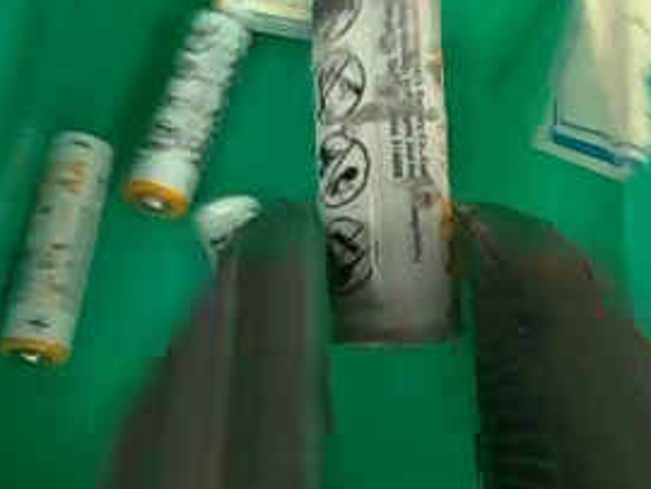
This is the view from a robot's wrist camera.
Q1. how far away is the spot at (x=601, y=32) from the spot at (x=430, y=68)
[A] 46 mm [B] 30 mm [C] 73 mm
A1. [A] 46 mm

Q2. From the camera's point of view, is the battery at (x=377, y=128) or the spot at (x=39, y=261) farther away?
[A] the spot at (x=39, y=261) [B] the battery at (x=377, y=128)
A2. [A] the spot at (x=39, y=261)

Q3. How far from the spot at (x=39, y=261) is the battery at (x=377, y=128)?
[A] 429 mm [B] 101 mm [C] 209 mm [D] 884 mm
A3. [B] 101 mm

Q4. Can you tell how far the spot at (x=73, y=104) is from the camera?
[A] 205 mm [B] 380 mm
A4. [A] 205 mm

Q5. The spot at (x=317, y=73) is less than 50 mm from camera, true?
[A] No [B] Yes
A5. [A] No

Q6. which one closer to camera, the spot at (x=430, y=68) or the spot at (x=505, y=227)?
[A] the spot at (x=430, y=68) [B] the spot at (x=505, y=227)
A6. [B] the spot at (x=505, y=227)

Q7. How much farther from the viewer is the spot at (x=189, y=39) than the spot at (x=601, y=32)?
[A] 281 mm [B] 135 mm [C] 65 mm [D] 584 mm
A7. [C] 65 mm

